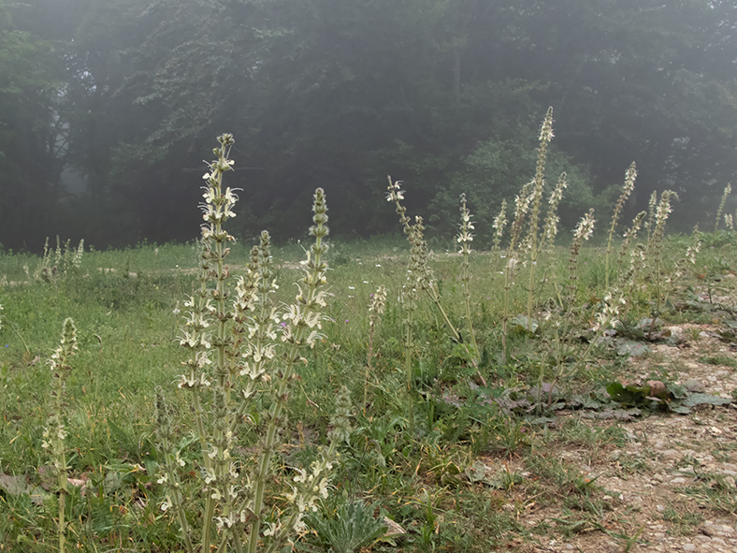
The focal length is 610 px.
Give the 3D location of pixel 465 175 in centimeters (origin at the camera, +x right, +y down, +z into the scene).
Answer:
(310, -328, 2035)

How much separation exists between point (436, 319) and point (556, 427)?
1729 mm

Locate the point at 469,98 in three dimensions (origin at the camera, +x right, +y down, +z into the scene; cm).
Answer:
(352, -633, 2239)

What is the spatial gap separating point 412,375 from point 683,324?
9.14 ft

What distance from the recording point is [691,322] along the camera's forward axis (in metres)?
5.40

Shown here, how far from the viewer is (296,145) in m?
23.5

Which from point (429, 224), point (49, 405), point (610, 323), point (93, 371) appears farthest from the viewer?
point (429, 224)

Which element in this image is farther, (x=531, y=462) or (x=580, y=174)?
(x=580, y=174)

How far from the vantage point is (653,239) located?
18.2ft

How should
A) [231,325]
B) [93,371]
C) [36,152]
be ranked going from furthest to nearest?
[36,152] > [93,371] > [231,325]

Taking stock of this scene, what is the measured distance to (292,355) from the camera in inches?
62.9

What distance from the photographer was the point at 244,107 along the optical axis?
74.3 feet

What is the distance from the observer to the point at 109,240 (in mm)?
26215

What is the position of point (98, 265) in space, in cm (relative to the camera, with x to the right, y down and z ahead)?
(-558, -24, 1206)

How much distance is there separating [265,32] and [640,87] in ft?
47.4

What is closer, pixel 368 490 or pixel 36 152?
pixel 368 490

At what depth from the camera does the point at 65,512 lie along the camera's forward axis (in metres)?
2.46

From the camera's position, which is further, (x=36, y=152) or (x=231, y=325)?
(x=36, y=152)

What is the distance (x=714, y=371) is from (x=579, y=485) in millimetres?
2019

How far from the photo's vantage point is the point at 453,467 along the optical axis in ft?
9.62

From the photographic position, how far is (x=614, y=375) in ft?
13.4

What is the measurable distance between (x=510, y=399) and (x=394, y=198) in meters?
1.34

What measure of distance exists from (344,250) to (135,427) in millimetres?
12507
